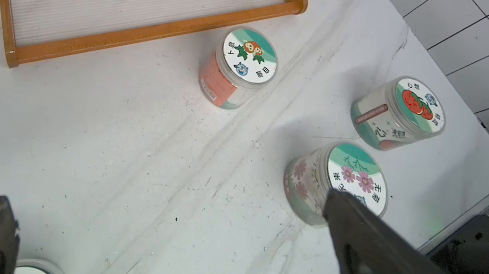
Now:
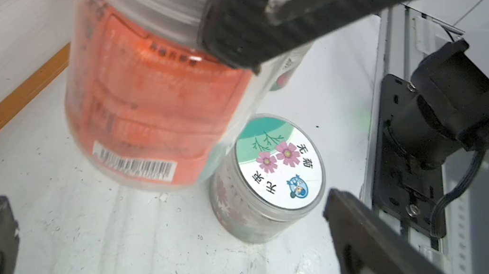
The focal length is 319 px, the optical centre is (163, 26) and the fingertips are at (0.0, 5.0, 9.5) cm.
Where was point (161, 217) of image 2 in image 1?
[250, 154]
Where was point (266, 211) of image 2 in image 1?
[325, 199]
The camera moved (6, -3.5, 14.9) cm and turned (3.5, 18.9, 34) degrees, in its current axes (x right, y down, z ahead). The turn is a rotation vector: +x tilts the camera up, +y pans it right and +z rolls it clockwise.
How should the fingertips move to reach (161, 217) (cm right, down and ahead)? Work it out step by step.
Match in image 1: (250, 154)
Lens distortion: small
Corrected for the turn = (250, 154) rotated by (-3.5, -18.9, -34) degrees = (208, 128)
Disparity in y = 128 − 217 = -89 px
Pixels from centre = 128 − 26 = 102 px
Depth = (focal length × move down − pixels from centre × move ahead) ÷ disparity = (319 × (-3.5) − 102 × 14.9) ÷ (-89) = (-1116.5 − 1519.8) ÷ (-89) = -2636.3 ÷ (-89) = 29.6 cm
Right of the camera ≈ -0.2 cm
Down from the camera ≈ 16.6 cm
From the fingertips = (right, down, depth) − fingertips = (-0.2, 16.6, 29.6) − (0.0, 5.0, 9.5) = (-0.2, 11.6, 20.1) cm
If I closed now, would that point be between the fingertips? no
